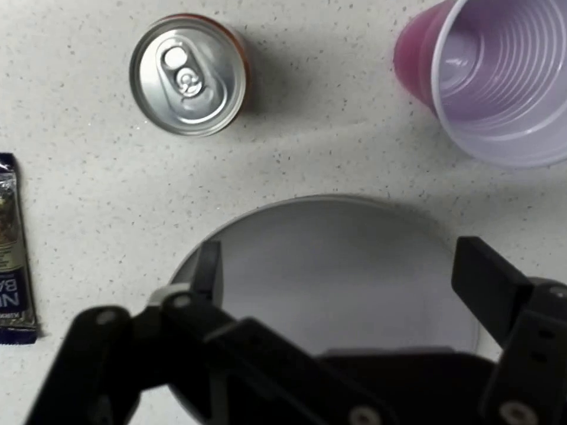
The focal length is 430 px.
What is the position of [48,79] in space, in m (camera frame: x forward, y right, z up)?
(0.288, -0.161, 0.091)

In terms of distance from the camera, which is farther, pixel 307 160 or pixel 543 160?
pixel 307 160

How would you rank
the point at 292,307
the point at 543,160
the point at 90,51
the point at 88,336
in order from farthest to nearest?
the point at 292,307
the point at 90,51
the point at 543,160
the point at 88,336

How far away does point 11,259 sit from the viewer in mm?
319

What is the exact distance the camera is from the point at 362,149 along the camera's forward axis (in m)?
0.318

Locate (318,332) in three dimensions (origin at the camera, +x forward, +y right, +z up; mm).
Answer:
(372, 29, -103)

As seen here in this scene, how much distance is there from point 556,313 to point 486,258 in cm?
3.4

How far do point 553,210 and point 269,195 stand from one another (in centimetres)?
21.5

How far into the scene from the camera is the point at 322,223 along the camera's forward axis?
0.336 meters

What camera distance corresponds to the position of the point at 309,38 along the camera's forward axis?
0.950 feet

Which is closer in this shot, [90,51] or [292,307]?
[90,51]

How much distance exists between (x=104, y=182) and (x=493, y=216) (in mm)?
295

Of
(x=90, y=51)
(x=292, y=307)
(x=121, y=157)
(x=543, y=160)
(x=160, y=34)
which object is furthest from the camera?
(x=292, y=307)

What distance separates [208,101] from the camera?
0.655 ft

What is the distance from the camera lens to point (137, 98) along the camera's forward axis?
0.198m

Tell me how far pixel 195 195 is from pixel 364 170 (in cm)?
12.7

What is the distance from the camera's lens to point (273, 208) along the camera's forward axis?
330mm

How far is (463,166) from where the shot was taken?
326 mm

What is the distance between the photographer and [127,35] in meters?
0.282

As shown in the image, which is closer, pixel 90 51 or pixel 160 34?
pixel 160 34

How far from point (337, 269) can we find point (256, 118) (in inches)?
5.37

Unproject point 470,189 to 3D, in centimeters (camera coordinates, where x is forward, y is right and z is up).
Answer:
(33.3, 13.9, 1.7)

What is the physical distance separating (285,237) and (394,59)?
148 millimetres
